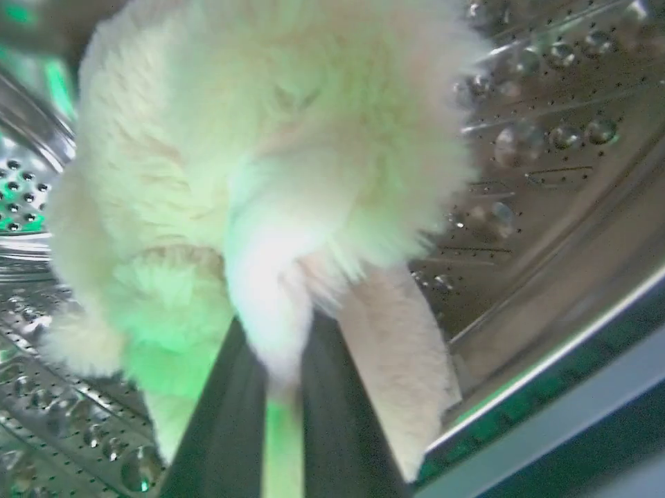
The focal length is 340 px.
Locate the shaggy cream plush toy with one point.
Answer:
(265, 159)

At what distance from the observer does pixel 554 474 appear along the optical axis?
0.355 feet

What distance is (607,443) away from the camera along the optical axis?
0.337 feet

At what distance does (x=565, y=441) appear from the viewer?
10.9 centimetres

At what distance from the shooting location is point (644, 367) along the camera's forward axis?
9.8 centimetres

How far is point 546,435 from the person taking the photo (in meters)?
0.11

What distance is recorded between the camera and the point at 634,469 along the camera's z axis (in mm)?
98

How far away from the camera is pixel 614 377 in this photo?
0.10 m

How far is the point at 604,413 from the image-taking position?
10.4 cm
